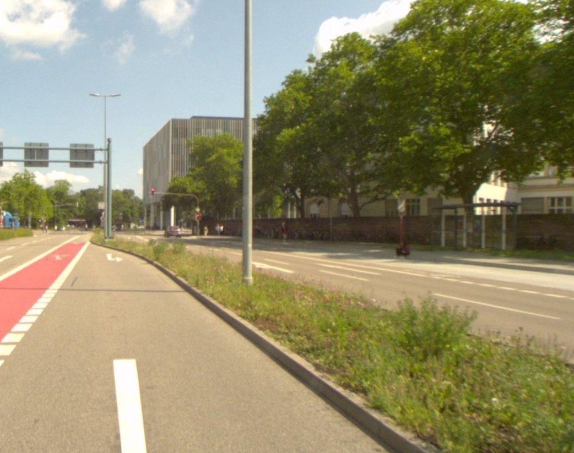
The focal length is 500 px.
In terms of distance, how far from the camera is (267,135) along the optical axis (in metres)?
50.8

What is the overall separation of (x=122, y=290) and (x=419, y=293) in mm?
7293

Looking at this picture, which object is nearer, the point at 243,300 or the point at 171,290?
the point at 243,300

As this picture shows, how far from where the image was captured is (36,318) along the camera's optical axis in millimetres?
8057

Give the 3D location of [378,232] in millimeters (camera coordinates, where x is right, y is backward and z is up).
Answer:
(6780, -46592, -488)

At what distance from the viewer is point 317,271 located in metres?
19.3

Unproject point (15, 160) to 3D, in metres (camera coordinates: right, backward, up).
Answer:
(-18.75, -31.55, 4.66)

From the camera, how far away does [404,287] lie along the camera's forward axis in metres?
15.4

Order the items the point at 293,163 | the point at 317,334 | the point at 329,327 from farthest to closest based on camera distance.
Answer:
1. the point at 293,163
2. the point at 329,327
3. the point at 317,334

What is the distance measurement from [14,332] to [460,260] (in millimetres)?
21847

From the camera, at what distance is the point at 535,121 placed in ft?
120

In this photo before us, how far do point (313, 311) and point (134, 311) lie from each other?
3.27 metres

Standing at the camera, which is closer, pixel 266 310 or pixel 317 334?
pixel 317 334

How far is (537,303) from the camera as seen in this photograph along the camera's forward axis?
44.5ft

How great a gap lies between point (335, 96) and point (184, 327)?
38.9m

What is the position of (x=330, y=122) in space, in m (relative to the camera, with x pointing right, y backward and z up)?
(2.78, -42.21, 8.07)

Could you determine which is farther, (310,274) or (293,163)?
(293,163)

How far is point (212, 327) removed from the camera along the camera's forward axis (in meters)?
8.02

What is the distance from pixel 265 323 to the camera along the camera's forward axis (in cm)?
766

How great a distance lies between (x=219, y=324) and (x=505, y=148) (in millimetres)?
31553

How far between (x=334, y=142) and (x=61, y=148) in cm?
2024

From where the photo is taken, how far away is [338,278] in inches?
655

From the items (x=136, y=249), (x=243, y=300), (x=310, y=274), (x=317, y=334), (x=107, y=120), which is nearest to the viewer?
(x=317, y=334)
